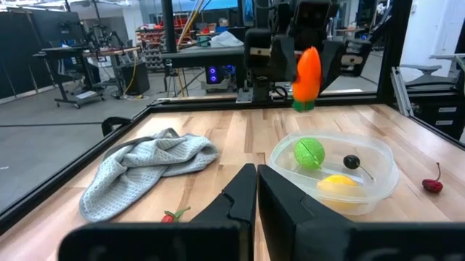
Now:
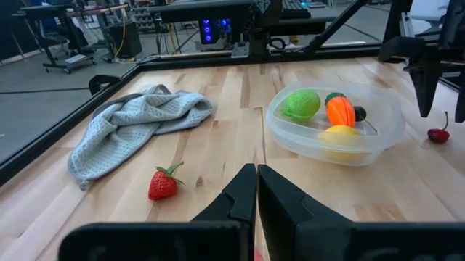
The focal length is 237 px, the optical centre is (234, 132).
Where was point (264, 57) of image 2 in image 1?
[267, 103]
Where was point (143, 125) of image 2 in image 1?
[152, 167]
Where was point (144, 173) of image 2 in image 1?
[152, 216]
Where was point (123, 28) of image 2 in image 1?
[134, 68]
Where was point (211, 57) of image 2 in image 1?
[217, 102]
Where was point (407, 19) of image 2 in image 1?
[397, 72]
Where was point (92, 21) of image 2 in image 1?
[105, 60]
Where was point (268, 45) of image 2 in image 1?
[271, 92]
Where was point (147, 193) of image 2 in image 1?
hidden
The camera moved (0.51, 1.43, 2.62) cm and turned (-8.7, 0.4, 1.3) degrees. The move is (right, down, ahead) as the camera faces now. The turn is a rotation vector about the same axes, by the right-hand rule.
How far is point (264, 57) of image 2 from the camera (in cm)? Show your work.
Same point in image 1: (267, 103)
Lens distortion: small
With the camera's turn undone = (267, 103) rotated by (8.7, -0.4, -1.3) degrees = (265, 65)
Parallax in y = 65 − 57 = 8 px, too small to triangulate
Estimated depth ≈ 66.6 cm
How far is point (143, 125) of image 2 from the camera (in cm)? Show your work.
Same point in image 1: (152, 167)
Lens distortion: small
With the camera's turn undone = (152, 167) rotated by (8.7, -0.4, -1.3) degrees = (151, 133)
Parallax in x = 151 − 143 = 8 px, too small to triangulate
Estimated depth ≈ 40.9 cm
